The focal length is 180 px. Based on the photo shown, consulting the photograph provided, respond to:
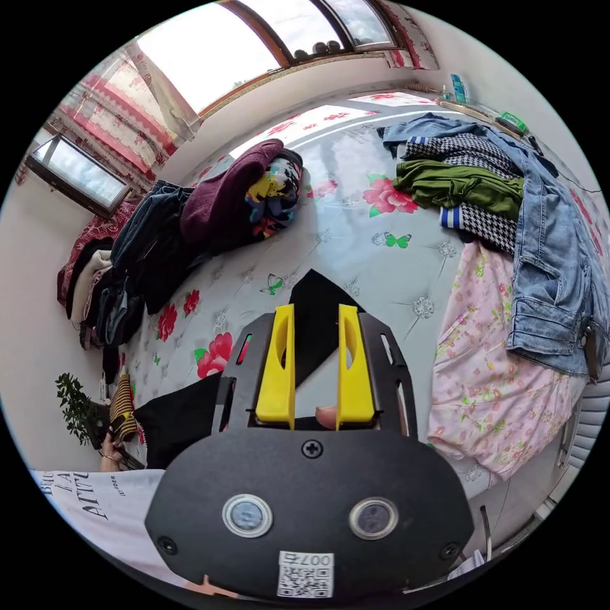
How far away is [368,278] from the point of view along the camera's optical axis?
0.994ft

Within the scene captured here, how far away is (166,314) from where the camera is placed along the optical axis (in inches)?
22.20

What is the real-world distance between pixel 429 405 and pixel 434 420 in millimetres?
34

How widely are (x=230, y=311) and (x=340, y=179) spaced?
0.47 metres

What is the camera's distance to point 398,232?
306mm

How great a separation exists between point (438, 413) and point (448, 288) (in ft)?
0.65

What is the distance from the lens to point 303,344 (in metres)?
0.31

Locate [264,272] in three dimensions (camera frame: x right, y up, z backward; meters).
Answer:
(-0.096, 0.086, -0.407)

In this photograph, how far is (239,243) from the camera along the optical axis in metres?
0.45

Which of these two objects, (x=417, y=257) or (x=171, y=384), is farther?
(x=171, y=384)

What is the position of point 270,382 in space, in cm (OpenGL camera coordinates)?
(-1.5, -3.1, -7.1)

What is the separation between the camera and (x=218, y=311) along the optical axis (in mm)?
433

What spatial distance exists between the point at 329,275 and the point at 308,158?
53.0 cm

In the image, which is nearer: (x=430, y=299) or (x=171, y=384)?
(x=430, y=299)

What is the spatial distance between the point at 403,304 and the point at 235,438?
0.956 ft

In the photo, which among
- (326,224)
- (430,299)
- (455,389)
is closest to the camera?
(455,389)

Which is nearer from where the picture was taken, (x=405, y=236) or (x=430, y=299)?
(x=430, y=299)

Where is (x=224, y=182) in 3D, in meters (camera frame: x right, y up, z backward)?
(-0.176, 0.278, -0.310)

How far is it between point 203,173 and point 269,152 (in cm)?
125.8

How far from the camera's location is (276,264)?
1.313 feet

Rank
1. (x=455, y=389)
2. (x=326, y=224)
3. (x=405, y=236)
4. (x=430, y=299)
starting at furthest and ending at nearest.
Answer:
(x=326, y=224)
(x=405, y=236)
(x=430, y=299)
(x=455, y=389)

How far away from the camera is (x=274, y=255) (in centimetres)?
41.2

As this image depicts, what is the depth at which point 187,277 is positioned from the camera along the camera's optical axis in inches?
22.21
